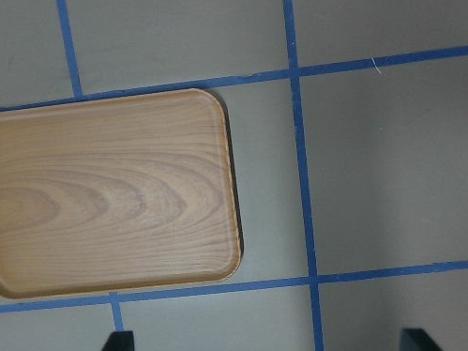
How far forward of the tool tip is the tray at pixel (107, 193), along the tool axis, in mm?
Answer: 348
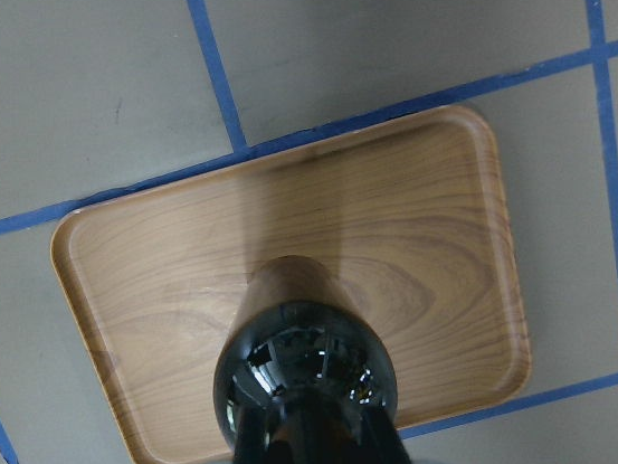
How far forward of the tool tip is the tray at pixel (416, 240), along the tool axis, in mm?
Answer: 212
